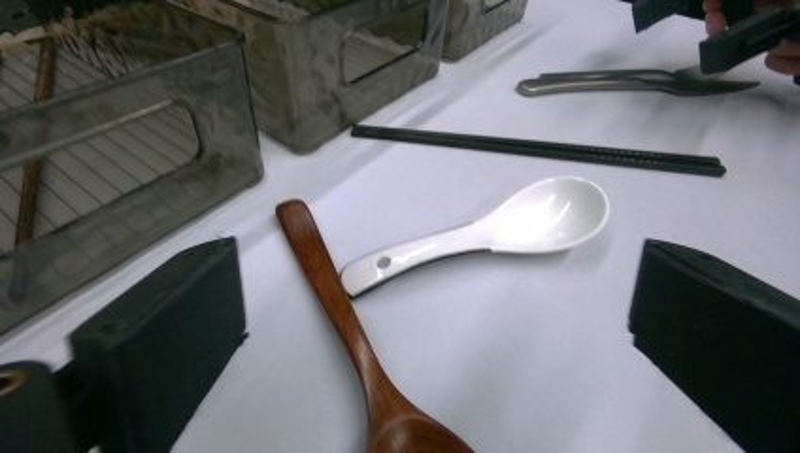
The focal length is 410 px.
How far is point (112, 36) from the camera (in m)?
0.247
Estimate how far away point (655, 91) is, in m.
0.334
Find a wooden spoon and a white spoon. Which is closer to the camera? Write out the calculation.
Wooden spoon: pixel (404, 431), depth ≈ 13.0 cm
White spoon: pixel (551, 218), depth ≈ 20.4 cm
Compare the depths: 13.0 < 20.4
Answer: wooden spoon
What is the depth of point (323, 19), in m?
0.199
